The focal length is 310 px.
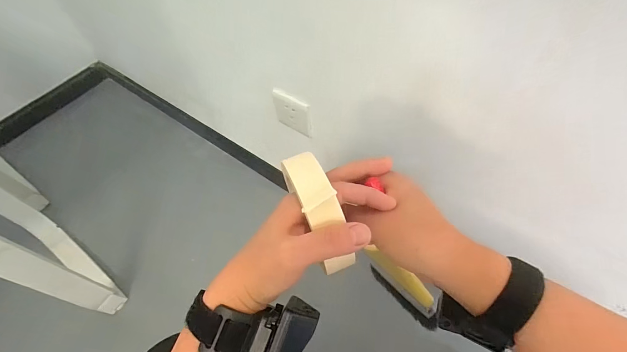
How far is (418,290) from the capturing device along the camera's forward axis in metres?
0.33

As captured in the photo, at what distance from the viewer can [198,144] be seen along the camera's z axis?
1.05 meters

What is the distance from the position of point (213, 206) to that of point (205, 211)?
0.112 ft

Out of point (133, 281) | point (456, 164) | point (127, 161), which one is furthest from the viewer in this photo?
point (127, 161)

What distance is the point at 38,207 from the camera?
0.91m

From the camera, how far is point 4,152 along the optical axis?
992 millimetres

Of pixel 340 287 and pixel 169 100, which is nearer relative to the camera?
pixel 340 287

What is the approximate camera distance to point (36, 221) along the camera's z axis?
901mm

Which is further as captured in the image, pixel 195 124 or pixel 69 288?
pixel 195 124

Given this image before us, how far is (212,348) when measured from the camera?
0.722ft

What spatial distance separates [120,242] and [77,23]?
87.5 cm

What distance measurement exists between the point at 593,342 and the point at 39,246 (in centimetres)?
111.9

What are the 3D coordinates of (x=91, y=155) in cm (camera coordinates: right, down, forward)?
(-76.0, -7.1, 107.1)

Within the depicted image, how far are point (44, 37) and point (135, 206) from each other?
77.9cm

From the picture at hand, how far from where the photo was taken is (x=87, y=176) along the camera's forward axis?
3.416 feet

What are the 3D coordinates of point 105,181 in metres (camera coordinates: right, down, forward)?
(-0.711, 0.020, 1.067)

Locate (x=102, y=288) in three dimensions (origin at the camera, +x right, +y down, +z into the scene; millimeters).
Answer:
(-473, 254, 702)

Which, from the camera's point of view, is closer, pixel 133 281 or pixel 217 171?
pixel 133 281

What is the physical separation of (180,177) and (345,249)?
0.94 meters

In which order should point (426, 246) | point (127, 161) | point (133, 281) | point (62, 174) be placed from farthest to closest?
point (127, 161) > point (62, 174) > point (133, 281) > point (426, 246)

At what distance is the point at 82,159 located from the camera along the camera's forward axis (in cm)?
104.9

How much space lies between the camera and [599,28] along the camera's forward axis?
36.5 cm

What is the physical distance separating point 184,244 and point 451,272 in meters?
0.93
